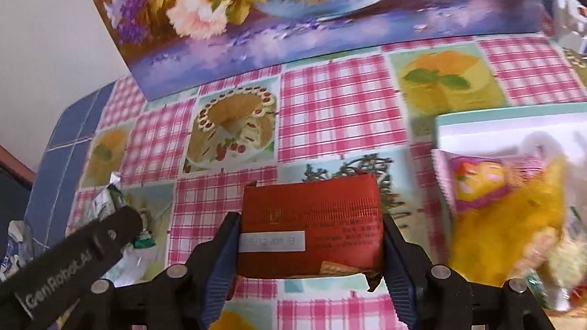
The real-world length of the flat red foil snack packet at (312, 224) comes to approximately 54 mm.
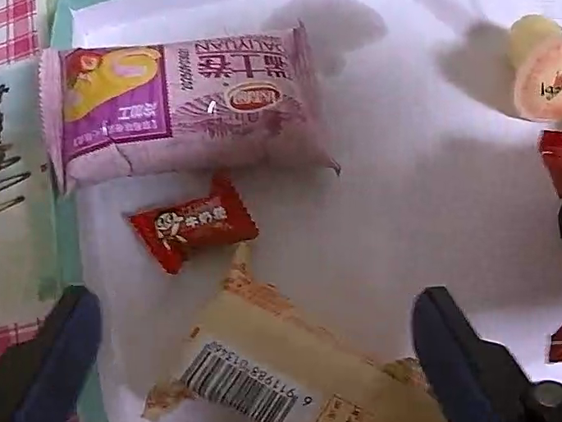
The real-world length of the purple cake packet at (182, 107) comes to approximately 93 mm.
